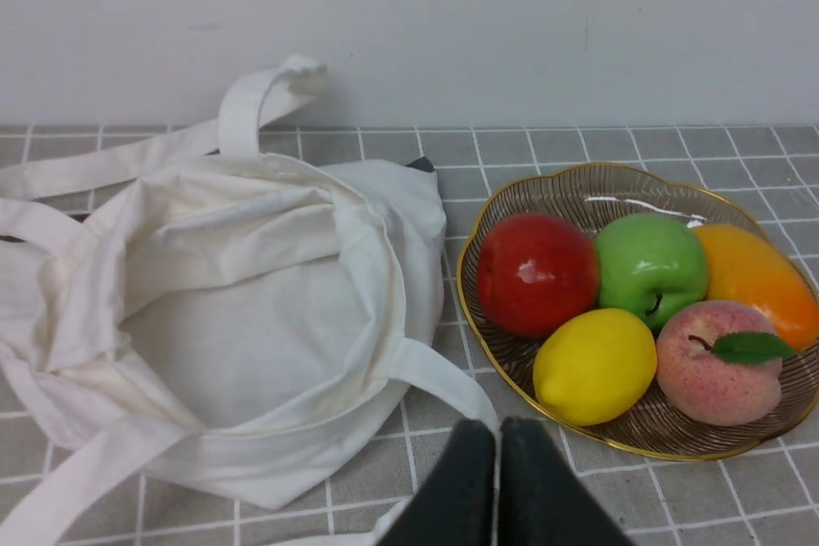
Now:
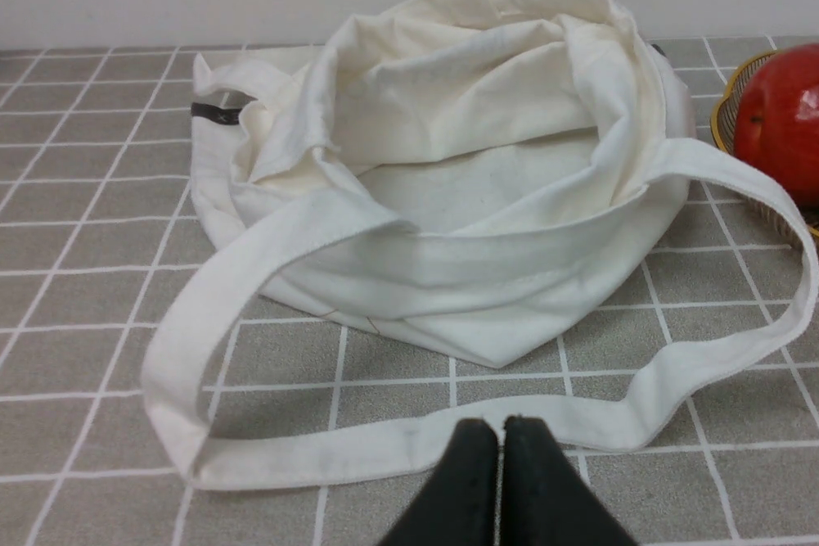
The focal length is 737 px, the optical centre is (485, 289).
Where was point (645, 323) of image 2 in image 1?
[396, 453]
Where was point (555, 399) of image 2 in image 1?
[318, 540]
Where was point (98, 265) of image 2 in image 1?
out of view
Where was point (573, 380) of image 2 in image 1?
[335, 514]
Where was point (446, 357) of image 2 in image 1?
[231, 500]
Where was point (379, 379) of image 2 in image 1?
[175, 527]
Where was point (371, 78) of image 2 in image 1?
[159, 238]
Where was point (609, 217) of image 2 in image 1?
[357, 409]
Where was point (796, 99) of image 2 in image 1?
[516, 265]
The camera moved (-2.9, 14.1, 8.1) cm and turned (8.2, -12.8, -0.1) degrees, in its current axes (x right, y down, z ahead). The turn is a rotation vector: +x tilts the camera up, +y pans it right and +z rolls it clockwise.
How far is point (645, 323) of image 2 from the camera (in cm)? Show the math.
Same point in image 1: (396, 453)
Lens distortion: small
Corrected for the turn = (396, 453) rotated by (-8.2, 12.8, 0.1) degrees = (561, 568)
Disparity in y = 568 - 323 = 245 px
Pixels from centre = 568 - 289 = 279 px
Depth = (focal length * move down - pixels from centre * move ahead) / disparity = (737 * 14.1 - 279 * 8.1) / 245 = (10391.7 - 2259.9) / 245 = 8131.8 / 245 = 33.2 cm
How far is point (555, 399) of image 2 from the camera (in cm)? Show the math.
Same point in image 1: (318, 540)
Lens distortion: small
Corrected for the turn = (318, 540) rotated by (-8.2, 12.8, 0.1) degrees = (480, 656)
Disparity in y = 656 - 399 = 257 px
Pixels from centre = 656 - 289 = 367 px
Depth = (focal length * move down - pixels from centre * move ahead) / disparity = (737 * 14.1 - 367 * 8.1) / 257 = (10391.7 - 2972.7) / 257 = 7419 / 257 = 28.9 cm
